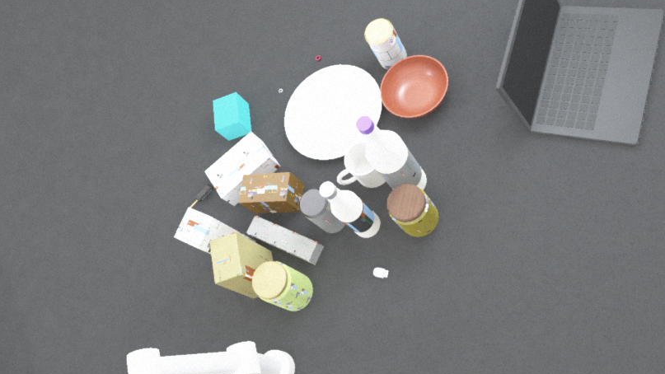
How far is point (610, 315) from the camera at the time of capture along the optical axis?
1137 mm

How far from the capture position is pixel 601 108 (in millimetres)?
1259

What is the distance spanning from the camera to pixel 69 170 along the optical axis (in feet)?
5.866

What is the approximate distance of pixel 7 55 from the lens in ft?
6.845

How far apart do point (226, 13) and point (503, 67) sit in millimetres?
898

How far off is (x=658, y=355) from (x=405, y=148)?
569mm

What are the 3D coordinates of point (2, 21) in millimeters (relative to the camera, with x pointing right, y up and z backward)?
(-1151, 575, -2166)

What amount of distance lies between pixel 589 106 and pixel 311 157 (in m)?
0.604

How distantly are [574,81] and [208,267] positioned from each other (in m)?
0.915

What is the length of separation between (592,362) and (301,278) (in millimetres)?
578

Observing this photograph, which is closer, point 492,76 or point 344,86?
point 492,76

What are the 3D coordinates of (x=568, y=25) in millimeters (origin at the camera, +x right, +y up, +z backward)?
(504, 343, -1346)

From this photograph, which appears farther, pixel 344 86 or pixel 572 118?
pixel 344 86

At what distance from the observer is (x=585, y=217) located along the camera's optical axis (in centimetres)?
121.1

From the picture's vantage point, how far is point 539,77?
130.5 cm

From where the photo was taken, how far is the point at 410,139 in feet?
4.622

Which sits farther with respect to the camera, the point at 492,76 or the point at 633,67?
the point at 492,76

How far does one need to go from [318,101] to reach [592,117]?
0.620m

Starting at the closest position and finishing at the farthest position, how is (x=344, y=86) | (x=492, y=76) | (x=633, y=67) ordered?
(x=633, y=67)
(x=492, y=76)
(x=344, y=86)

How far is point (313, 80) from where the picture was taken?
5.068 ft

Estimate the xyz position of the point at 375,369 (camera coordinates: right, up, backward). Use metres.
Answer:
(0.086, -0.366, -1.263)

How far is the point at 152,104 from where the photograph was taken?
5.751 feet

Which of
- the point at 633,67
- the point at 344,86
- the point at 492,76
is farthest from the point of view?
the point at 344,86
